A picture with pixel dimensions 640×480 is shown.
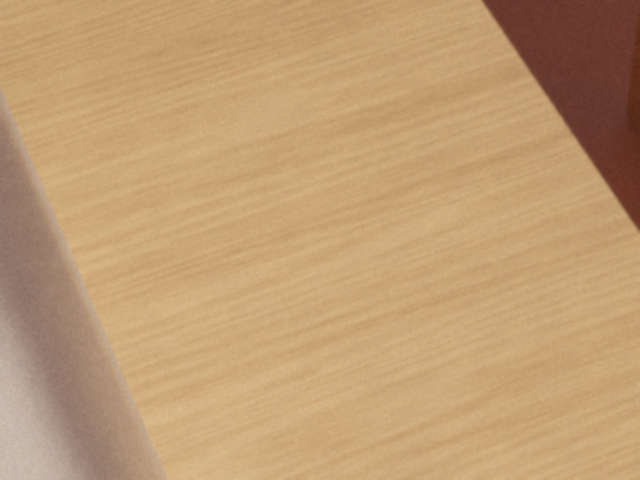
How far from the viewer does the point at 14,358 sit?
63.0cm

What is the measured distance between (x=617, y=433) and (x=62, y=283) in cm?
50.6

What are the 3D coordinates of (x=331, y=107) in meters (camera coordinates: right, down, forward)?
(0.006, -0.070, 1.230)

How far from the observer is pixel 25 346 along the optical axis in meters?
0.632

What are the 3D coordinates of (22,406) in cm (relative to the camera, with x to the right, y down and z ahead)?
(-8.3, 4.6, 64.5)

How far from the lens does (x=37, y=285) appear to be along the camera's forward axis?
24.61 inches

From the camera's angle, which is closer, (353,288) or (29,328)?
(29,328)

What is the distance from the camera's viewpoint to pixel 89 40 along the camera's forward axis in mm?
1265

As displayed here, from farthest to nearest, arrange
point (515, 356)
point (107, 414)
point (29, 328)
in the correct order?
point (515, 356)
point (107, 414)
point (29, 328)

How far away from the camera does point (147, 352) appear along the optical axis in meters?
1.130

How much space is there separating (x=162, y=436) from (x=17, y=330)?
0.478 meters

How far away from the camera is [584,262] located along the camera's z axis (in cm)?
116.1

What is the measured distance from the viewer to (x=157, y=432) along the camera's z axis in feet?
3.609

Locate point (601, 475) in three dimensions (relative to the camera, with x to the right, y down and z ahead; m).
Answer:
(0.131, 0.110, 1.080)

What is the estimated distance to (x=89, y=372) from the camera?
0.671 metres

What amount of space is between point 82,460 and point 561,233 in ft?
1.738

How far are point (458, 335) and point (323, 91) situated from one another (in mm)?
176

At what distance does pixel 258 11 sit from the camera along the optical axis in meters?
1.277

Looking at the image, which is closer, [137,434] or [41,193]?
[41,193]

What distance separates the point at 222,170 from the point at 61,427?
0.546 m

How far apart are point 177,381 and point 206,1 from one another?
0.848ft

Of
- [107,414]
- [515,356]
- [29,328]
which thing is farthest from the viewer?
[515,356]
